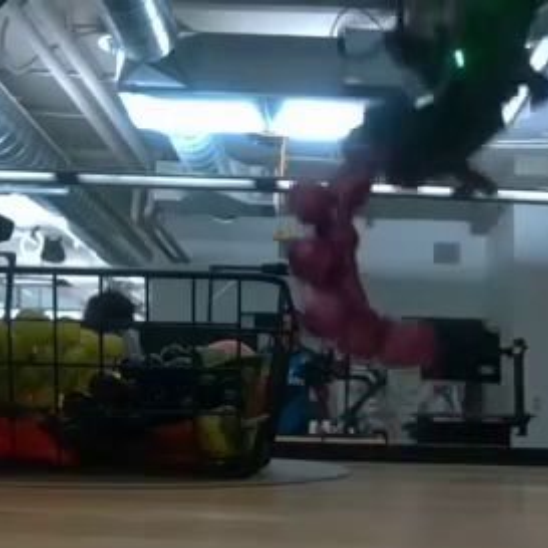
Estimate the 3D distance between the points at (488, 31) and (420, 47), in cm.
7.2
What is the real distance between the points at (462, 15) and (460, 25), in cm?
0.7
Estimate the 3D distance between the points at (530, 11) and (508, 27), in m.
0.018
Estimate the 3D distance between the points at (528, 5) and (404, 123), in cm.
11.5
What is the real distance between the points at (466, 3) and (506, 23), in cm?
3.3
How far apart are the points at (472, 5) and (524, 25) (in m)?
0.040
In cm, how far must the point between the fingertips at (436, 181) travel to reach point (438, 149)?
10.7
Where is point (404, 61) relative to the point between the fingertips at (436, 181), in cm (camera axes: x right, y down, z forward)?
-4.0, -7.3, -9.1
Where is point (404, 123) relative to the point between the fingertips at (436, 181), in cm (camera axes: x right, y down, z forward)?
-4.3, -1.2, -12.0
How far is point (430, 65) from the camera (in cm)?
52.4
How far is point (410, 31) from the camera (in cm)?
52.8
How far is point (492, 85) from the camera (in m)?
0.508
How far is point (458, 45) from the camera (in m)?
0.494
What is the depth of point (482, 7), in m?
0.463
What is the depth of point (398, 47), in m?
0.524
